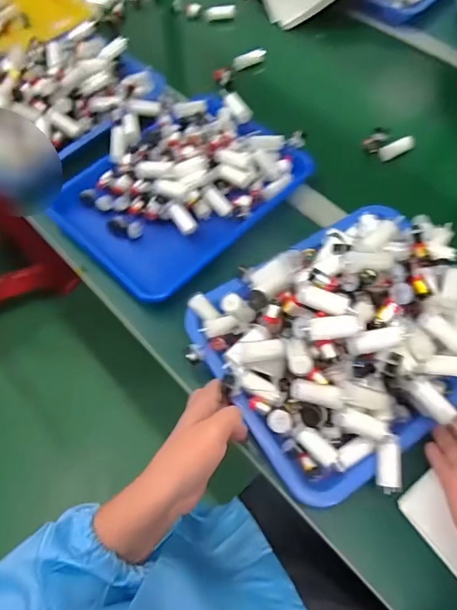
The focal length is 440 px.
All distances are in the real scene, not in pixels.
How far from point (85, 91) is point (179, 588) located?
71.4 centimetres

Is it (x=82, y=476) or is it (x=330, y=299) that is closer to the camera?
(x=330, y=299)

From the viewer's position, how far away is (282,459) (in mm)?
449

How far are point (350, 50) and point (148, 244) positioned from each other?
2.001 feet

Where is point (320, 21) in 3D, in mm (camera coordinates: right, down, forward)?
(187, -575, 886)

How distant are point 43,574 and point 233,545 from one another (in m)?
0.255

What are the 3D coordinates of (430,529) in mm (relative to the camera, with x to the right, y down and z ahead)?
(199, 221, 430)

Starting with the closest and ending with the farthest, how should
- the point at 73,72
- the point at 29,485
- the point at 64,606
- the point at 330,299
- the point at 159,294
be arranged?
the point at 64,606 → the point at 330,299 → the point at 159,294 → the point at 73,72 → the point at 29,485

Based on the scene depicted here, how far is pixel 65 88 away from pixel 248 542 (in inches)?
27.84

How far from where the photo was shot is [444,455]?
1.416 ft

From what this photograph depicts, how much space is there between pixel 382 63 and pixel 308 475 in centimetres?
81.8

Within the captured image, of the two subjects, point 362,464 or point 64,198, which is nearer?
point 362,464

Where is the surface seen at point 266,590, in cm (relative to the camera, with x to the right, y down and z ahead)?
(3.1, 23.3, 35.6)

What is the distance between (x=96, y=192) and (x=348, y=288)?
1.343 feet

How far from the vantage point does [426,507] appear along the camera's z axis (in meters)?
0.436

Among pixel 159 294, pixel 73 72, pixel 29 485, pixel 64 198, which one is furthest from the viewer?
pixel 29 485

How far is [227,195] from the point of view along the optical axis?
2.086 ft

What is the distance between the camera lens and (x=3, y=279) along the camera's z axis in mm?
1460

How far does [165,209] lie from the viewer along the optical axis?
1.994 feet

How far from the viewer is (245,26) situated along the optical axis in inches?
36.89

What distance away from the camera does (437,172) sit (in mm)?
869

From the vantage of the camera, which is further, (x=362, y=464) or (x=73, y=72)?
(x=73, y=72)

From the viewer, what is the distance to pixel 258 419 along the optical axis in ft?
1.501
